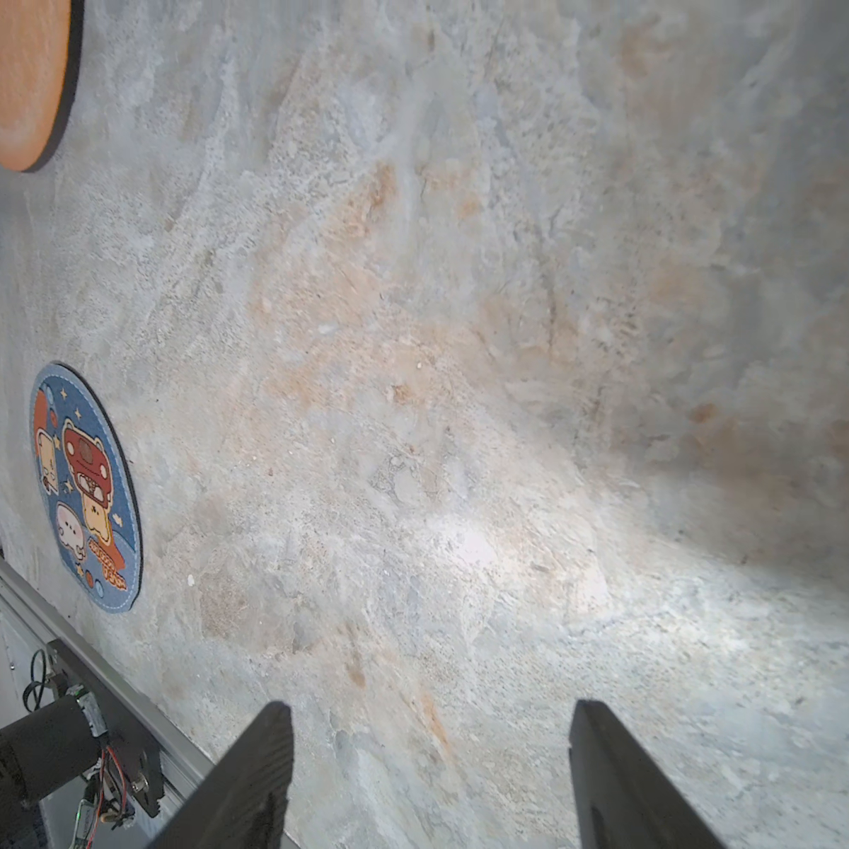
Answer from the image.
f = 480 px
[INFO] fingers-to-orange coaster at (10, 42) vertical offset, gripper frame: Up by 6.3 inches.
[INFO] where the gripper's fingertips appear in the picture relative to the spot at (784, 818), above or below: Above.
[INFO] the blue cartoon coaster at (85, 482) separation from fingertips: 14.7 inches.
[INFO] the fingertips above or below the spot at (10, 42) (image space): Below.
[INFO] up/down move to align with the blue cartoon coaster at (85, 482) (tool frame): Down by 3.8 inches.
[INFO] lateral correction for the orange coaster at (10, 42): Left.
